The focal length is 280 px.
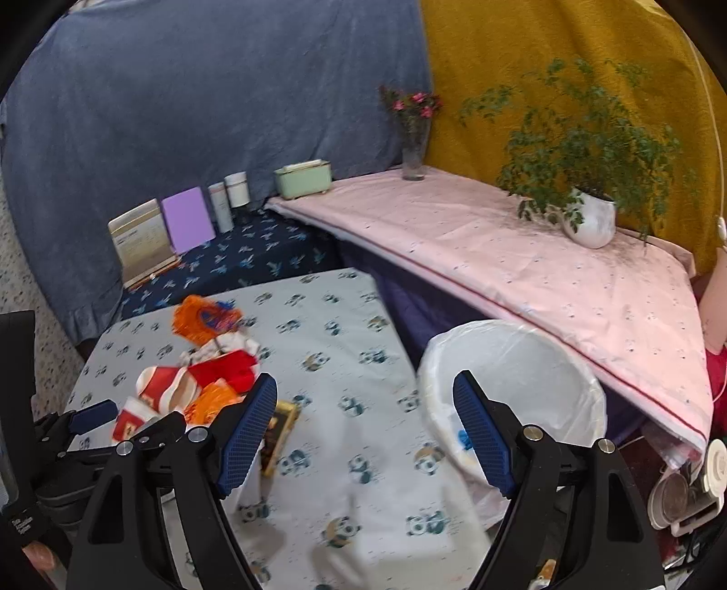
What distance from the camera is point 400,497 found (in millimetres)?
223

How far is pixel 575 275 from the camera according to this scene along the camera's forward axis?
452 millimetres

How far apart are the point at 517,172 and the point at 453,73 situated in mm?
573

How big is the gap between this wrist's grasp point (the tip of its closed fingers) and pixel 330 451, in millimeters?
190

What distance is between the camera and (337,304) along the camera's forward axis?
0.48 meters

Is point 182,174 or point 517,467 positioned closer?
point 517,467

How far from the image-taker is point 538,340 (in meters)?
0.36

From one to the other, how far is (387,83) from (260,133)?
586 millimetres

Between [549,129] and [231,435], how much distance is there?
3.140 feet

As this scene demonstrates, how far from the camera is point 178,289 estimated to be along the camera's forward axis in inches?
25.28

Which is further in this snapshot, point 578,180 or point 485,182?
point 485,182

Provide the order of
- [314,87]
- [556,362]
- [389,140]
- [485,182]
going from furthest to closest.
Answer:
[389,140], [485,182], [314,87], [556,362]

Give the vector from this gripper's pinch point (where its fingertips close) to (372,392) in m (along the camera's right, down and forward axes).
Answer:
(0.007, 0.069, 0.203)

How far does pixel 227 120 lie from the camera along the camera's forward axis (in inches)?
30.22

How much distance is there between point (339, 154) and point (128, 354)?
3.517ft

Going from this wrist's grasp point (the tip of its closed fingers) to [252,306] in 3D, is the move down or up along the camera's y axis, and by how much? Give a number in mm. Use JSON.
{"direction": "up", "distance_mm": 35}

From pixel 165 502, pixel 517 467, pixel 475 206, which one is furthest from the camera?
pixel 475 206

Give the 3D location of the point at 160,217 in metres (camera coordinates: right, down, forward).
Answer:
(-0.736, -0.315, 0.777)

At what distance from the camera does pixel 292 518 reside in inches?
8.25

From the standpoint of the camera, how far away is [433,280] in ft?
1.63

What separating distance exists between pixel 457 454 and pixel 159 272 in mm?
934

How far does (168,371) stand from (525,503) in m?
0.44

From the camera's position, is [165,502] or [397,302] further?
[397,302]

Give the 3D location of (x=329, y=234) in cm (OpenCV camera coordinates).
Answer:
(-11.8, -23.0, 89.1)

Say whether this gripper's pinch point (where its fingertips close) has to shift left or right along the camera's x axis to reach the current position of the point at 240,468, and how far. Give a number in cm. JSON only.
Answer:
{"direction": "left", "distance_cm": 4.1}

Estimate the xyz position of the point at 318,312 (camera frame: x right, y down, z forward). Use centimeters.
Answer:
(-7.9, 1.2, 46.9)

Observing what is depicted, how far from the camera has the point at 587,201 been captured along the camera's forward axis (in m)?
0.48
